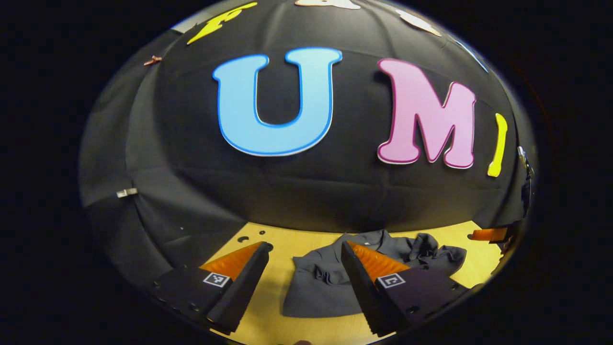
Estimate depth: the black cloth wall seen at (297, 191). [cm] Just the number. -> 42.0
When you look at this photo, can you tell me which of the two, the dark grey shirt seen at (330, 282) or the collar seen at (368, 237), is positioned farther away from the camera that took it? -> collar
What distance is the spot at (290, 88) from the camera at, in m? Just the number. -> 0.295
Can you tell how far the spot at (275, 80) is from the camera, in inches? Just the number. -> 11.4
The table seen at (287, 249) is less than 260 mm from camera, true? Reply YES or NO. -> NO
